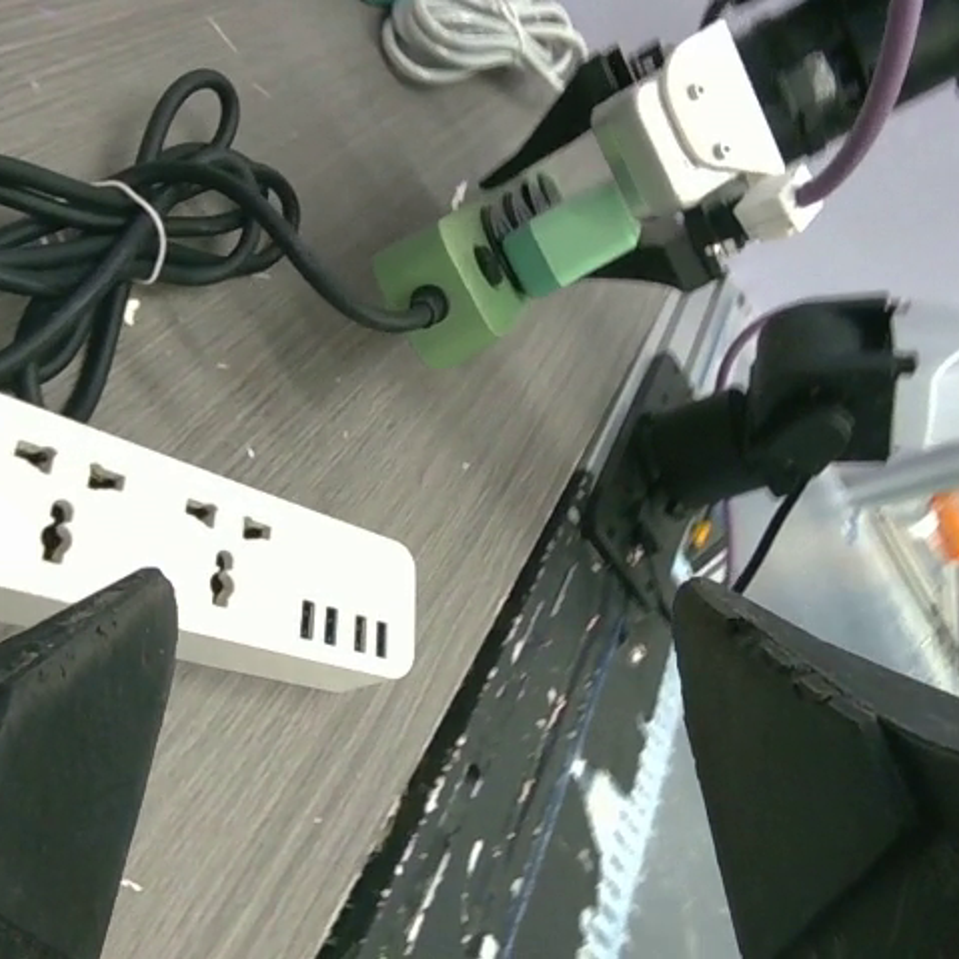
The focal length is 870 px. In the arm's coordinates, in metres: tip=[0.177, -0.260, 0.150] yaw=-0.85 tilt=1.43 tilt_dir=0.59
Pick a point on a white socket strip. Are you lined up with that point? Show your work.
White socket strip: pixel (51, 509)
Going straight down, the gripper lands at: (72, 725)
Offset right in the picture ≈ -0.029 m
Offset up in the picture ≈ 0.046 m
Picture right, in the arm's axes = (cos(yaw), sin(yaw)) = (cos(-0.85), sin(-0.85)) = (0.660, -0.751)
Picture up, in the arm's axes = (-sin(yaw), cos(yaw)) = (0.751, 0.660)
Move = offset right × picture right + offset up × picture up = -0.029 × (0.660, -0.751) + 0.046 × (0.751, 0.660) = (0.015, 0.052) m
Target = tip + move = (0.177, -0.260) + (0.015, 0.052) = (0.192, -0.208) m
Length of the move = √(0.015² + 0.052²) = 0.054 m
Lined up (within 0.02 m)? 0.054 ≥ 0.02, so no
